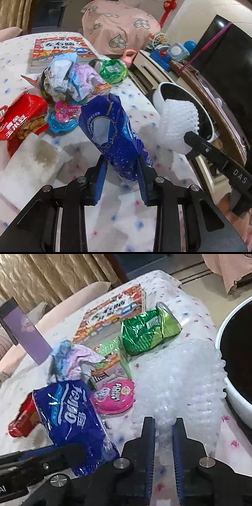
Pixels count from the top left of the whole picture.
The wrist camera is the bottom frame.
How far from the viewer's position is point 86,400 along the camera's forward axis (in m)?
0.191

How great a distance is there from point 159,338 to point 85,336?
0.583 ft

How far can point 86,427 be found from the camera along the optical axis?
0.584ft

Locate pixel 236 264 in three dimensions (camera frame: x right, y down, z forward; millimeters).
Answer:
(658, -724, 991)

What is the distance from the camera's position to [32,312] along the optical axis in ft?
7.654

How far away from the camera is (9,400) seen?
1.620ft

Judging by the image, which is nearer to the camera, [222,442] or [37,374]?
[222,442]

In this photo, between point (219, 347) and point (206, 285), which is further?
point (206, 285)

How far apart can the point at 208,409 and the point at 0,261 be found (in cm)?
303.0

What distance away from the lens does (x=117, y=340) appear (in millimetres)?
291

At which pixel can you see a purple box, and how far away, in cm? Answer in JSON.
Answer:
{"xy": [23, 331], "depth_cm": 47.4}

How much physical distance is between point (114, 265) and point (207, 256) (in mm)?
1236

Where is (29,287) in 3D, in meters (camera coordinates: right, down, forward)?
(-1.296, -1.149, 2.258)

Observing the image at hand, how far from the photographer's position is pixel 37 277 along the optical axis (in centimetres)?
216.0

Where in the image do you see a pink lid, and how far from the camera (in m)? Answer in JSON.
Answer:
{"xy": [115, 396], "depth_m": 0.231}

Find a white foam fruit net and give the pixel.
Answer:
(183, 381)

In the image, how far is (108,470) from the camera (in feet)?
0.248

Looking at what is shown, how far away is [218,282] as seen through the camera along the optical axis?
140.1 cm

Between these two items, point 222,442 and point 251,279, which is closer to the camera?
point 222,442

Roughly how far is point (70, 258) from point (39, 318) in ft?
2.510
